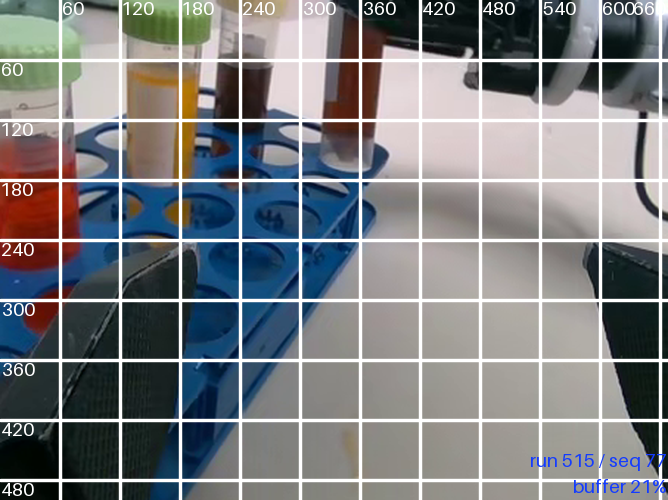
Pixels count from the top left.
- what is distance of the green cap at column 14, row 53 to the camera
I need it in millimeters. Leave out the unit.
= 150
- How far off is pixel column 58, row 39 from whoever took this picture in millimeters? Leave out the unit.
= 161
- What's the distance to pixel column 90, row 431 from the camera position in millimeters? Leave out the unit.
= 64
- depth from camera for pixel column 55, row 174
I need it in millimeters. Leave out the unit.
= 180
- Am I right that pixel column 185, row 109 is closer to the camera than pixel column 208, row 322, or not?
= no
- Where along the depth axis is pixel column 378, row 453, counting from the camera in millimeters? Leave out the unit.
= 204
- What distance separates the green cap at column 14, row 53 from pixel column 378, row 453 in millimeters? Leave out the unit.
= 167
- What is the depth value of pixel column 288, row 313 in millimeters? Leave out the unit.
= 223
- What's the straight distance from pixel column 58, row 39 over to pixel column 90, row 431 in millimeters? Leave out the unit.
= 137
